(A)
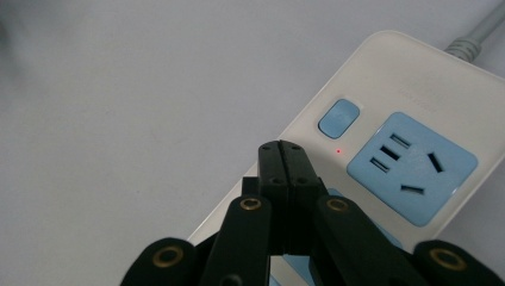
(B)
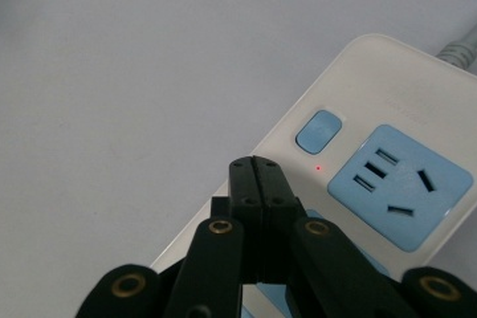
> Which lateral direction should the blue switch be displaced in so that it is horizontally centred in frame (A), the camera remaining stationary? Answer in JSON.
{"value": "left"}
